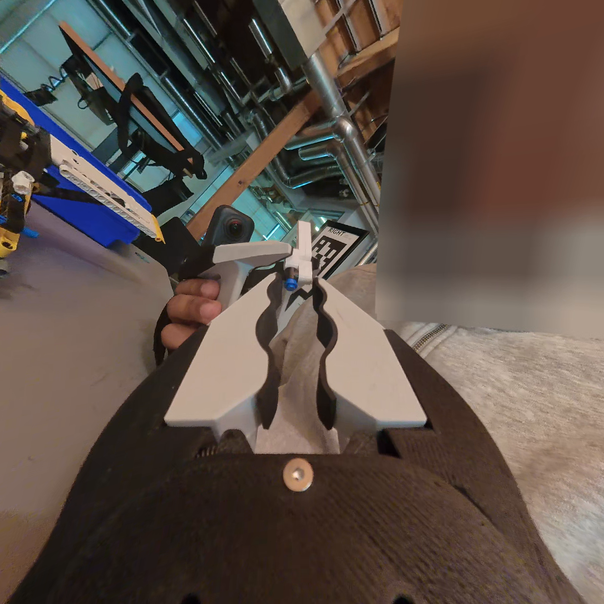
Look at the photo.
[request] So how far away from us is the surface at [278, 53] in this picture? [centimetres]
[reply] 245.4 centimetres
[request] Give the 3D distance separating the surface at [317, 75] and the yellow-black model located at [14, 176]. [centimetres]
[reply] 298.8 centimetres
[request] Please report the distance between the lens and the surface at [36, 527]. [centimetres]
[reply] 9.0 centimetres
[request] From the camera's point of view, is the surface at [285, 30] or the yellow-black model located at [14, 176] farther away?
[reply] the surface at [285, 30]
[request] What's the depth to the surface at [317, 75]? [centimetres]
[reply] 234.7 centimetres
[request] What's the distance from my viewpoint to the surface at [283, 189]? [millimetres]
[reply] 4475 millimetres
